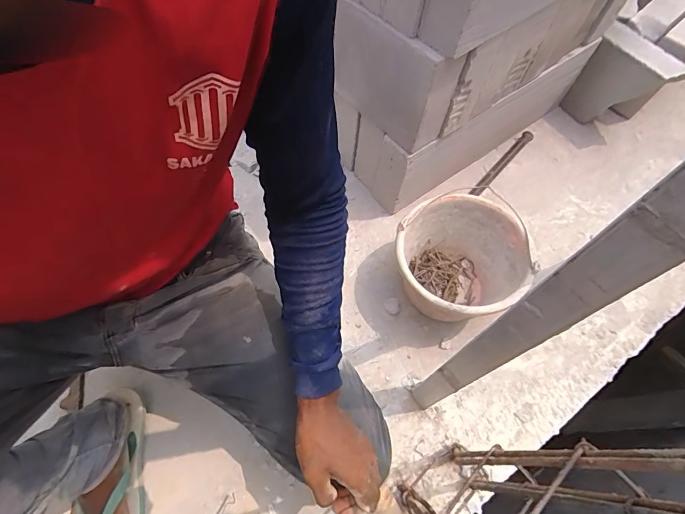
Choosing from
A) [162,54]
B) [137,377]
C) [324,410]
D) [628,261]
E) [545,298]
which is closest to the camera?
[162,54]

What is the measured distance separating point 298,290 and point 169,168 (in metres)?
0.206

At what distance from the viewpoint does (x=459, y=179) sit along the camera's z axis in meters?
0.999

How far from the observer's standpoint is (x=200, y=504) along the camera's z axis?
0.658 meters

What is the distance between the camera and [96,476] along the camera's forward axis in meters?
0.563

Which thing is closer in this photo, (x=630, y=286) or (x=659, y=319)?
(x=630, y=286)

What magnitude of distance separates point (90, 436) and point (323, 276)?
0.442 metres

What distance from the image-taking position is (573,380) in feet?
2.619

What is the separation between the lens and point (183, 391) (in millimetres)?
742

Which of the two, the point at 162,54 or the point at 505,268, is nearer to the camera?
the point at 162,54

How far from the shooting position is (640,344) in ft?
2.734

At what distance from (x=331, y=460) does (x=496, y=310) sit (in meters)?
0.379

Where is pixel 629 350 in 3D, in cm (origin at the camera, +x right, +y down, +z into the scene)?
(54.2, 17.9, 83.2)

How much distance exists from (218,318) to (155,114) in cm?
30.4

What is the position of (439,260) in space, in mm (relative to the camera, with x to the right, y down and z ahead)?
(201, 9, 880)

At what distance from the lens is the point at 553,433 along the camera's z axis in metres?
0.752

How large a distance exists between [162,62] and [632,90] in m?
1.138

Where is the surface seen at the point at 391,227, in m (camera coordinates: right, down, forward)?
(0.107, -0.067, 0.938)

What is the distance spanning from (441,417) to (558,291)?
1.650 ft

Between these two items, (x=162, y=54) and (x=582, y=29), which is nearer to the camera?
(x=162, y=54)

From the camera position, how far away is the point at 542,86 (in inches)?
41.11

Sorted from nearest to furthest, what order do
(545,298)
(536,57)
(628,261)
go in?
1. (628,261)
2. (545,298)
3. (536,57)

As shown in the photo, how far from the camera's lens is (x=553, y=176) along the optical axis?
3.395 feet
